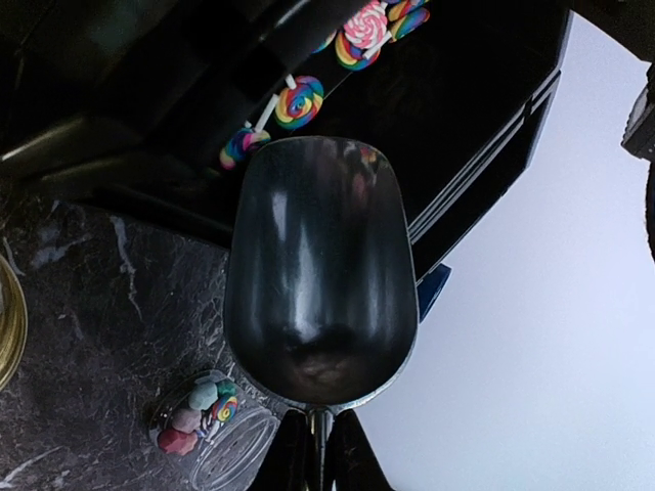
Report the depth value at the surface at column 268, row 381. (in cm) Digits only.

9.5

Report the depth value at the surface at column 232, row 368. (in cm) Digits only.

27.6

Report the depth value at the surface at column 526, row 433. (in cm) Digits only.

52.1

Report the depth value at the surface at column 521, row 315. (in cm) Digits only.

50.6

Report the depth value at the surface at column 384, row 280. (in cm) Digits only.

11.4

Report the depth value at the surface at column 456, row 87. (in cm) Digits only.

13.8

